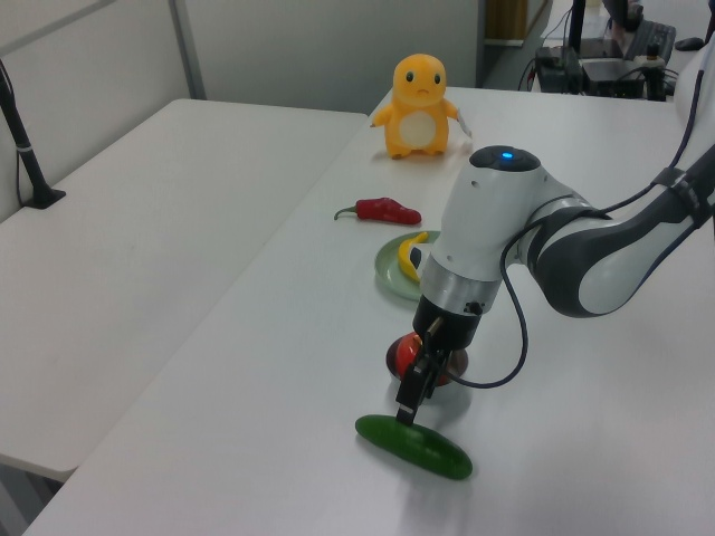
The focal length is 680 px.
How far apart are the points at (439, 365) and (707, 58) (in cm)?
43.4
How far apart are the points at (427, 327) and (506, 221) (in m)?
0.160
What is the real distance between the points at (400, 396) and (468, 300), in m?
0.145
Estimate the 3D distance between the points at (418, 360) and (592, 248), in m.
0.245
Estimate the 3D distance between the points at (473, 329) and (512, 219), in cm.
14.9
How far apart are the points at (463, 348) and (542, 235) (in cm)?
16.9
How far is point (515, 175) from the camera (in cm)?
67.9
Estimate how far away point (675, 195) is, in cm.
64.7
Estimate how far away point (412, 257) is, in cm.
82.8
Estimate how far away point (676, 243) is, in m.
0.671
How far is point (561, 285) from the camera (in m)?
0.667
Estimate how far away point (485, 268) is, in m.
0.727
